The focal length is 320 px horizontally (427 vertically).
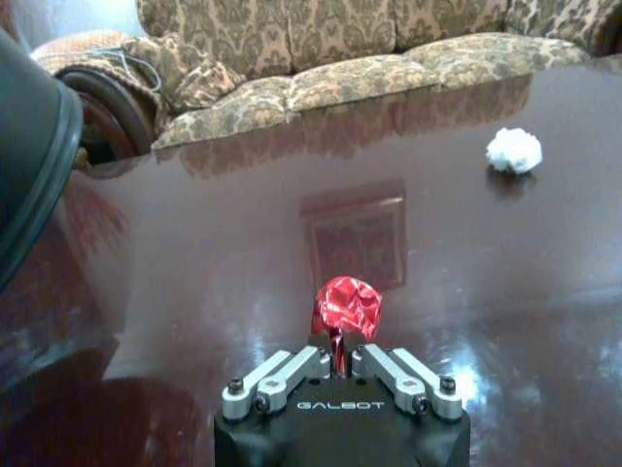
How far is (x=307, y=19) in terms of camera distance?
5.230 ft

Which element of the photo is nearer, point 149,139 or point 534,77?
point 534,77

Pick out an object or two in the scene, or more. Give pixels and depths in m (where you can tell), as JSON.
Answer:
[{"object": "small red wrapper", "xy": [348, 305]}, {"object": "white paper wad", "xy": [513, 150], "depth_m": 0.446}]

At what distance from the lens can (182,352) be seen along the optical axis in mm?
330

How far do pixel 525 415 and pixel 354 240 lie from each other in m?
0.235

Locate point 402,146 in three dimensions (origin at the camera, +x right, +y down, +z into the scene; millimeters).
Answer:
(172, -133, 611)

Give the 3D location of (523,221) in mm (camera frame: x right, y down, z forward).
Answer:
(260, -16, 390)

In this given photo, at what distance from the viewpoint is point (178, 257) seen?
18.26 inches

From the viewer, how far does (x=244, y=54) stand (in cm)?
162.5

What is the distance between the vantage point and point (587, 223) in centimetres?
36.9

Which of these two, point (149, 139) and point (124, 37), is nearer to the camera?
point (149, 139)

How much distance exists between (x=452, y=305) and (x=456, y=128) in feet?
1.338

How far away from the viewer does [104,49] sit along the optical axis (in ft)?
4.159

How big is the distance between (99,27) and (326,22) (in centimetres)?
139.9

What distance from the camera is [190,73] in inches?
53.36

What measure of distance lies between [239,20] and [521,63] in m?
1.263

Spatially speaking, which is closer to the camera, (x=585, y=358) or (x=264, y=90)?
(x=585, y=358)

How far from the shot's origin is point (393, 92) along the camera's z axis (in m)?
1.096
